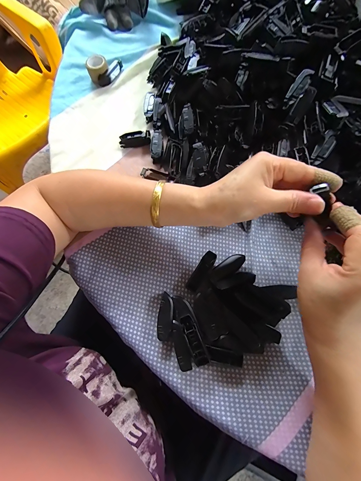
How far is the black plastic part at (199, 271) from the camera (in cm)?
28.9
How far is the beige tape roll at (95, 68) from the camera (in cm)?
38.1
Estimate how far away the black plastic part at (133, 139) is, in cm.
34.6
